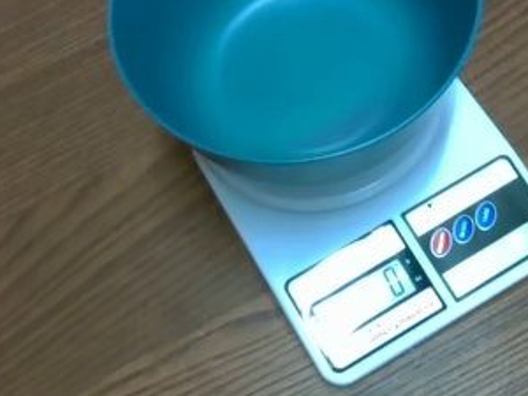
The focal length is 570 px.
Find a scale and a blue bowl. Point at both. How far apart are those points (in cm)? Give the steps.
Scale: pixel (386, 247), depth ≈ 30.6 cm
Blue bowl: pixel (284, 62), depth ≈ 31.4 cm
Offset across the image ≈ 11.6 cm
Depth offset = 31.4 - 30.6 = 0.8 cm
Total distance = sqrt(offset across the image^2 + depth offset^2) = sqrt(11.6^2 + 0.8^2) = 11.6 cm
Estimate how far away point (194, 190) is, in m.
0.345
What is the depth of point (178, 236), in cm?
33.8
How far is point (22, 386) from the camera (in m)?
0.321
